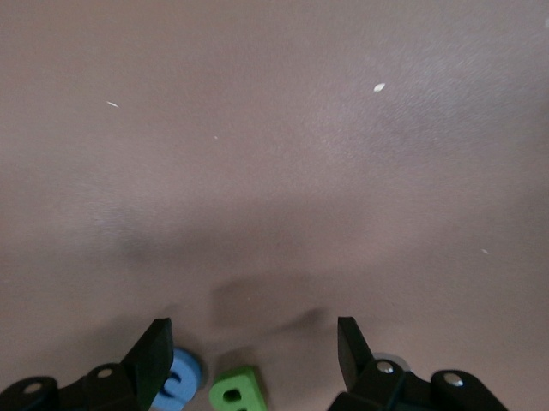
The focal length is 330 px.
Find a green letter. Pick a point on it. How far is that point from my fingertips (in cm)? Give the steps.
Where the fingertips would meet: pixel (254, 327), depth ≈ 16.4 cm
Green letter: pixel (238, 390), depth ≈ 17.9 cm
Forward = object depth - fingertip depth = 17.9 - 16.4 = 1.5 cm
Right of the fingertips ≈ -1.0 cm
Down from the fingertips ≈ 4.0 cm
Straight-line distance = sqrt(forward^2 + right^2 + down^2) = sqrt(1.5^2 + (-1.0)^2 + 4.0^2) = 4.4 cm
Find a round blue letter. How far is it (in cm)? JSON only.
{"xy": [180, 382], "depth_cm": 17.4}
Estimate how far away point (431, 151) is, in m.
0.162
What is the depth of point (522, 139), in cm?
16.0
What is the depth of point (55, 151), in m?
0.172
